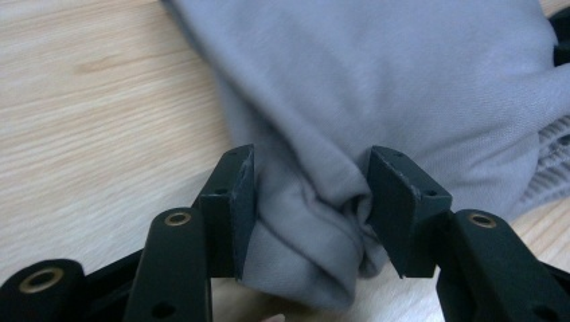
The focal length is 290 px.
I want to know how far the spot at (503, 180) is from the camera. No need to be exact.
Approximately 0.10 m.
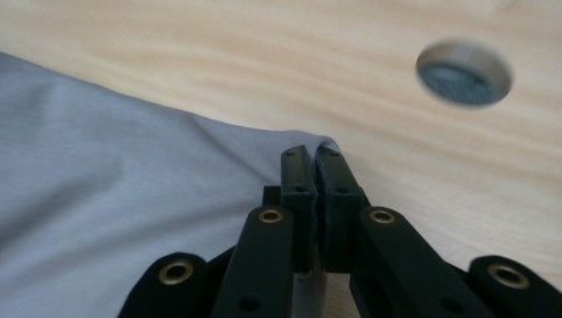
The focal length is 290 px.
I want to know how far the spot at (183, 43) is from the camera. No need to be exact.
Approximately 0.19 m.
